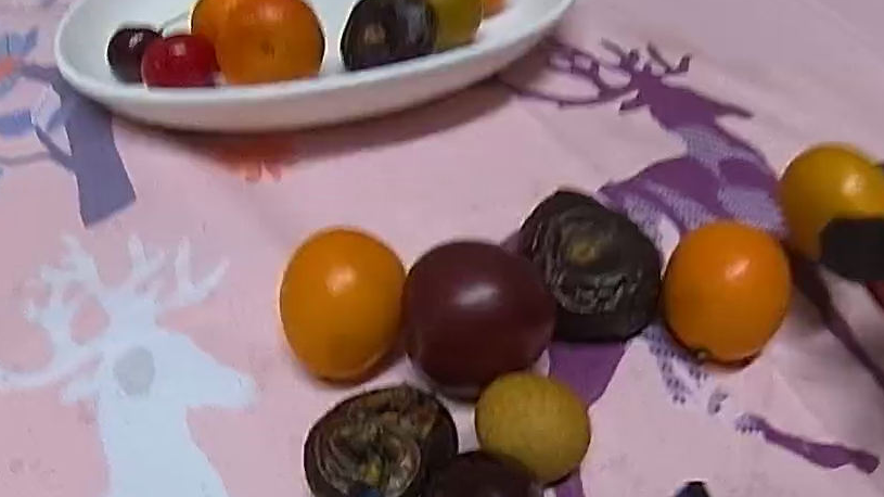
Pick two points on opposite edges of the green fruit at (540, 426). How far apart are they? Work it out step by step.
Real size ≈ 2.7 cm
Endpoints: (481, 393), (586, 452)
Size in the image = sqrt((586 - 481)^2 + (452 - 393)^2) = 120 px
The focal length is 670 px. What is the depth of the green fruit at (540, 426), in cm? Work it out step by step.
Depth = focal length * real size / size in the image = 670 * 2.7 / 120 = 15.1 cm
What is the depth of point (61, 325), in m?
0.169
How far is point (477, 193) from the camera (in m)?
0.220
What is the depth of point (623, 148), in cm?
24.4
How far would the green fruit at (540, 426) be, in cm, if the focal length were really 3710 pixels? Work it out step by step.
Depth = focal length * real size / size in the image = 3710 * 2.7 / 120 = 83.5 cm
